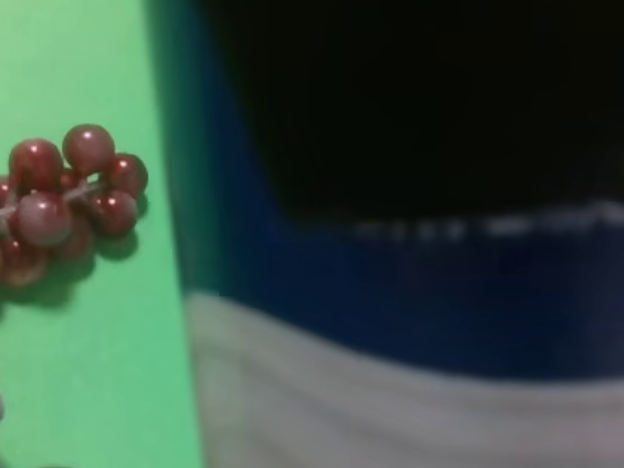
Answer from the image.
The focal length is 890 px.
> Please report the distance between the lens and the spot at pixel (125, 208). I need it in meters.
0.346m
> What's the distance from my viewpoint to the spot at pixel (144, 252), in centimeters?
35.5cm
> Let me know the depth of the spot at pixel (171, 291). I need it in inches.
13.7in
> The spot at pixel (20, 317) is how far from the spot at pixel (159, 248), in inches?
2.4in
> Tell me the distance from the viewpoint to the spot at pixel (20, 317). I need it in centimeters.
32.3cm
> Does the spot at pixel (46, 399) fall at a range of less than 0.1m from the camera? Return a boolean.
false
